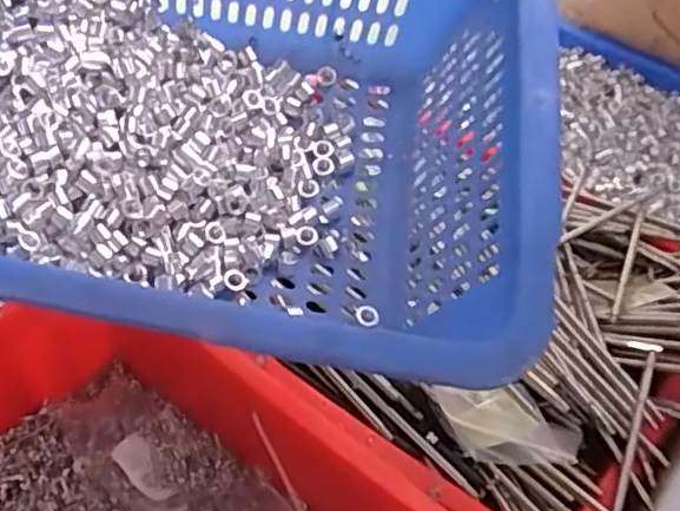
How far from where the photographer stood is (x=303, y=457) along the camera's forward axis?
1.663 feet

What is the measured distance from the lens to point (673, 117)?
0.796 m

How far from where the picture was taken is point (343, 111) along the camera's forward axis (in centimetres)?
44.8

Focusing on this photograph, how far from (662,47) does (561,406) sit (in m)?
0.509

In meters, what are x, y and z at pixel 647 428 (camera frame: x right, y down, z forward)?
(0.177, 0.104, 0.461)

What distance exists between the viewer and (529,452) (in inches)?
17.48

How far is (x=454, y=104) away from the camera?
0.396 meters

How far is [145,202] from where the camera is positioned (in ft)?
1.245

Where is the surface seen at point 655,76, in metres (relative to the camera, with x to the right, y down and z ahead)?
(0.321, -0.186, 0.830)

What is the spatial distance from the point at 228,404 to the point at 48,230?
0.234 metres

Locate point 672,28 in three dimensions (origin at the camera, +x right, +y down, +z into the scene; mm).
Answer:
(328, -229, 811)

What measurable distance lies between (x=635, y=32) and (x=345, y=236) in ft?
1.909

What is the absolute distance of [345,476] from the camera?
1.673ft

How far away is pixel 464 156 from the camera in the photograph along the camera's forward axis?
37.0cm

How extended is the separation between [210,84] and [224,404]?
249 mm

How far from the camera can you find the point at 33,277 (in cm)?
26.2

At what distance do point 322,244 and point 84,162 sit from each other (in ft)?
0.448

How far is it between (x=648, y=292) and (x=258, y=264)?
0.291 meters
